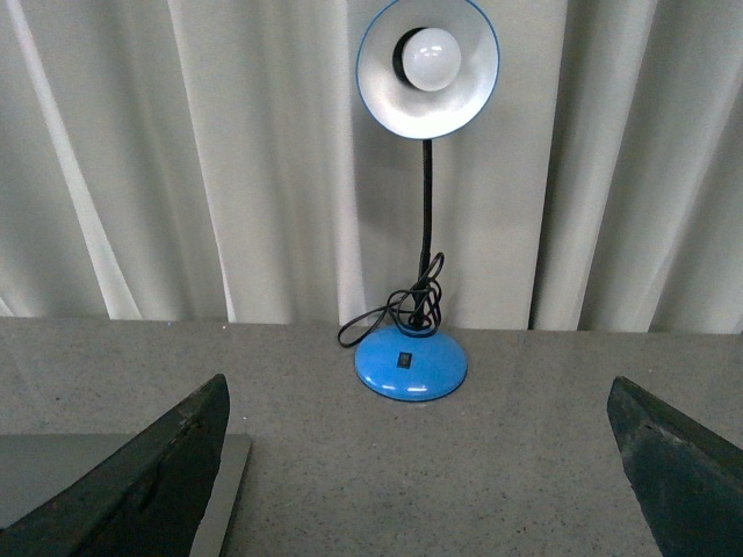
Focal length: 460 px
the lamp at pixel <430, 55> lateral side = right
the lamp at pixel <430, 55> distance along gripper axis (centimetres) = 33
